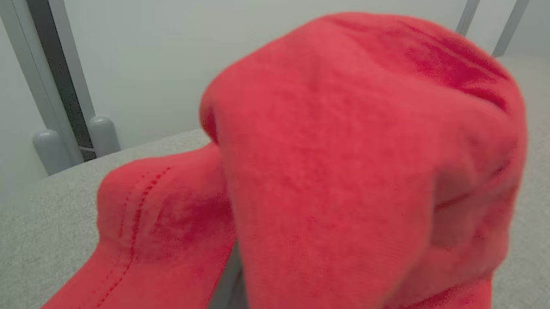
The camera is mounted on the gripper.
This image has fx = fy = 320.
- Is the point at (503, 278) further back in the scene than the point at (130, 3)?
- nope
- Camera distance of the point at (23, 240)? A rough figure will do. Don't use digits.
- two hundred nineteen millimetres
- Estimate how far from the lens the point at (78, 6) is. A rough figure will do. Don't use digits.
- four hundred forty-two millimetres
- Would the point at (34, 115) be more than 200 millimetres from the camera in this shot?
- yep
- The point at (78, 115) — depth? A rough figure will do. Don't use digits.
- five hundred nineteen millimetres
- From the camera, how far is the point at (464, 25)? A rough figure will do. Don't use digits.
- nine hundred twenty-nine millimetres
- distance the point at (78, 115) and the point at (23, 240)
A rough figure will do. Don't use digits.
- three hundred fifty-three millimetres
